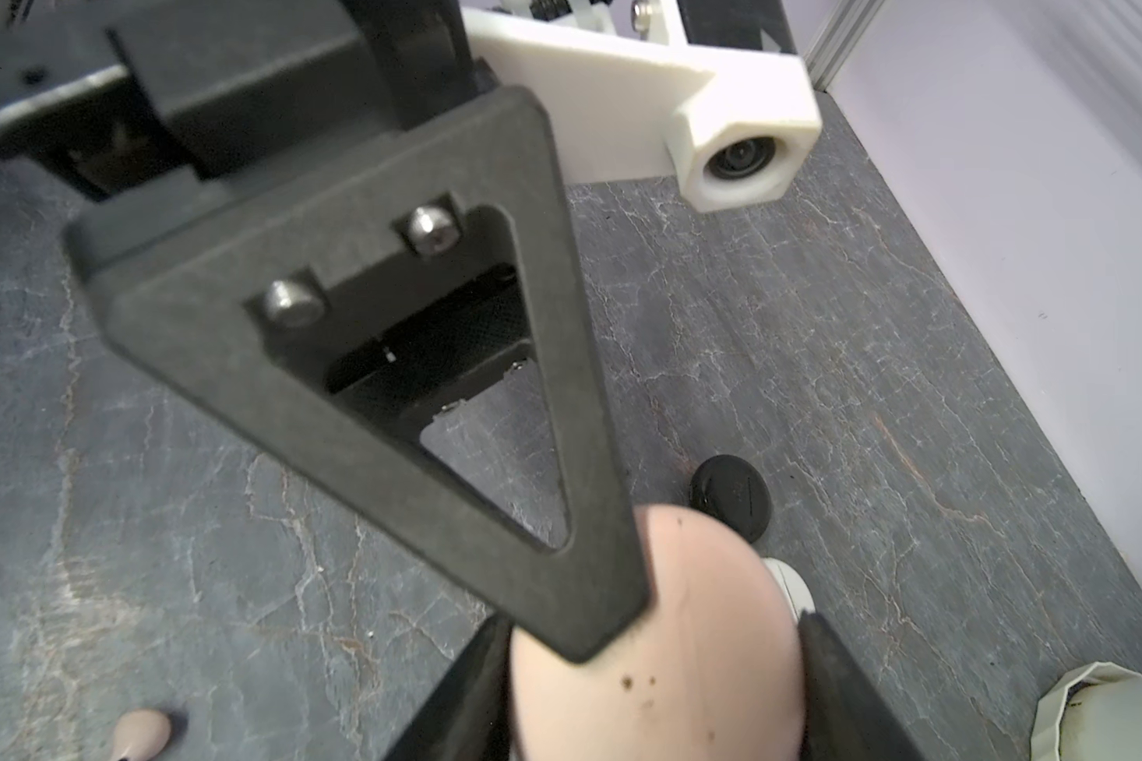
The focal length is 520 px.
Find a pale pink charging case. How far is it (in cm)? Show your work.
Pixel: (663, 706)
Edge pixels: (511, 667), (802, 667)
Size in the image = 802 - 511 = 291 px
Actual size: about 4.5 cm
Depth = focal length * actual size / size in the image = 520 * 4.5 / 291 = 8.0 cm
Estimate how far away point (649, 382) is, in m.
0.343
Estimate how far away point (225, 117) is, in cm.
6.3
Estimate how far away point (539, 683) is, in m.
0.077
